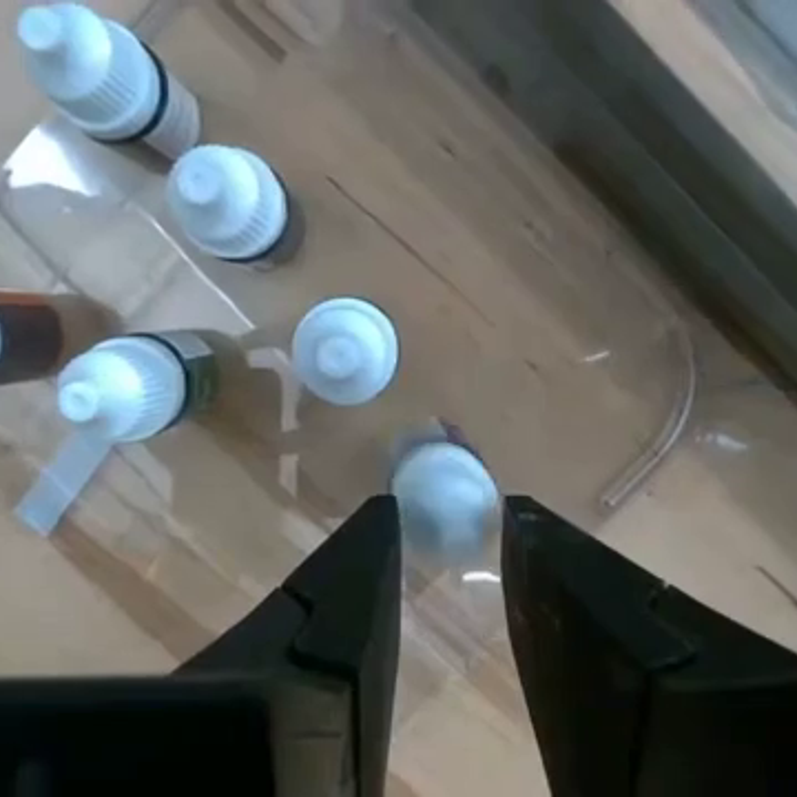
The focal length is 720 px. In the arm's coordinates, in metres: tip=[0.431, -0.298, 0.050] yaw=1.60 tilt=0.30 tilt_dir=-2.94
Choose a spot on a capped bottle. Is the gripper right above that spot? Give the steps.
Capped bottle: at (441, 497)
Where the gripper would land: (456, 510)
Gap right in the picture ≈ -0.002 m
Gap up in the picture ≈ 0.002 m
Picture right, in the arm's axes = (cos(yaw), sin(yaw)) = (cos(1.60), sin(1.60)) = (-0.029, 1.000)
Picture up, in the arm's axes = (-sin(yaw), cos(yaw)) = (-1.000, -0.029)
Move = gap right × picture right + gap up × picture up = -0.002 × (-0.029, 1.000) + 0.002 × (-1.000, -0.029) = (-0.002, -0.002) m
New position = tip + move = (0.431, -0.298) + (-0.002, -0.002) = (0.429, -0.300) m
Length of the move = √((-0.002)² + (-0.002)²) = 0.003 m
Lined up (within 0.02 m)? 0.003 < 0.02, so yes
